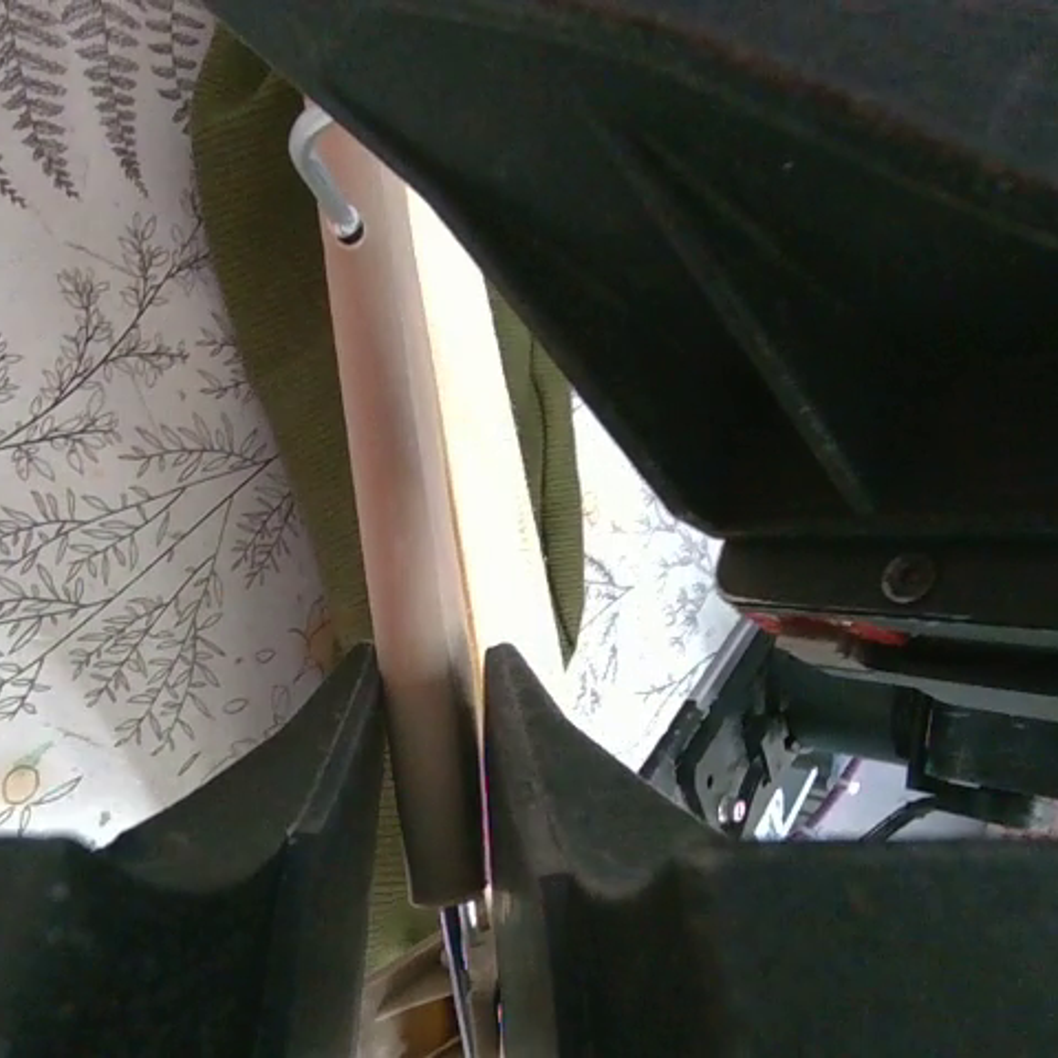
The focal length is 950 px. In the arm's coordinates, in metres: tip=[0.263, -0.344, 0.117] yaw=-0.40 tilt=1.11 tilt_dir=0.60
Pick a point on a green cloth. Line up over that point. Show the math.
Green cloth: pixel (247, 104)
Where the gripper would land: (432, 662)
Gap right in the image ≈ 0.024 m (measured parallel to the ground, though from here the point appears left of the landing spot)
Gap up in the image ≈ 0.119 m
Image right, in the arm's axes = (cos(yaw), sin(yaw)) = (cos(-0.40), sin(-0.40)) = (0.921, -0.389)
Image up, in the arm's axes = (-sin(yaw), cos(yaw)) = (0.389, 0.921)
Move = gap right × image right + gap up × image up = 0.024 × (0.921, -0.389) + 0.119 × (0.389, 0.921) = (0.068, 0.100) m
Target = tip + move = (0.263, -0.344) + (0.068, 0.100) = (0.331, -0.244) m
Length of the move = √(0.068² + 0.100²) = 0.121 m
Already lined up (within 0.02 m)? 0.121 ≥ 0.02, so no
